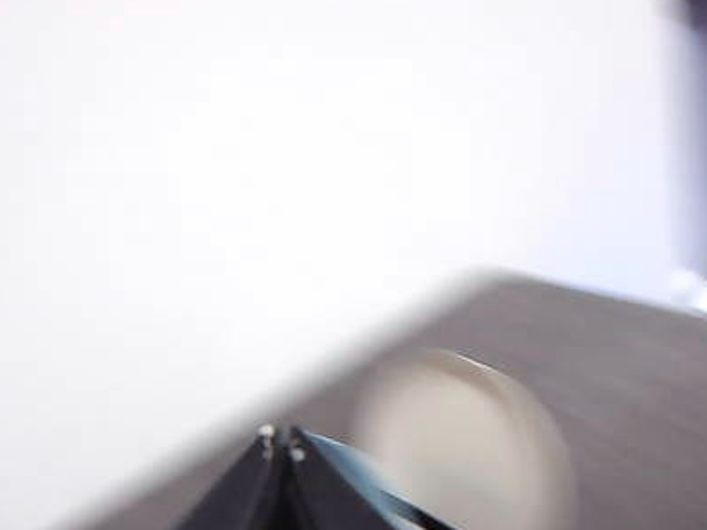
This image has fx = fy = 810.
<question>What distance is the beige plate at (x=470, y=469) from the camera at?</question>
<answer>About 28.7 inches</answer>
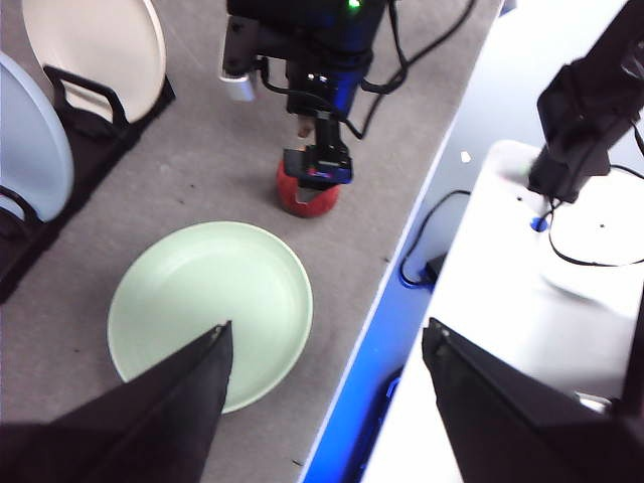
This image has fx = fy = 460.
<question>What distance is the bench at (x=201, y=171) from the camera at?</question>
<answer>About 21.9 inches</answer>
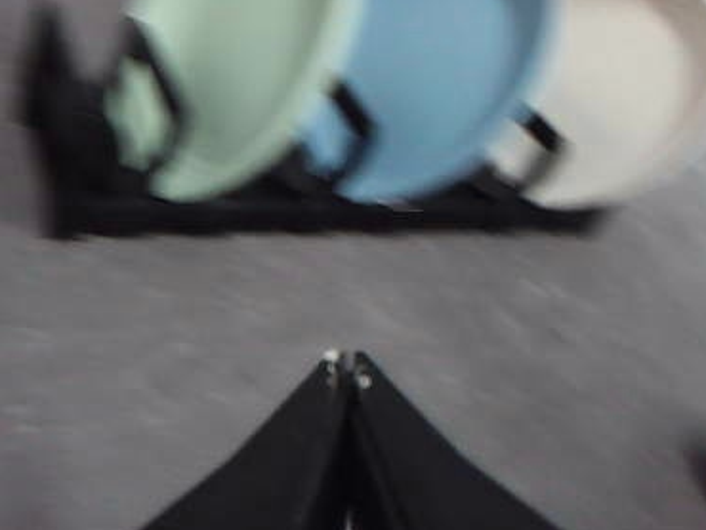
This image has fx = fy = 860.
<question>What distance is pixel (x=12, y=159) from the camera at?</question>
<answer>About 19.2 inches</answer>
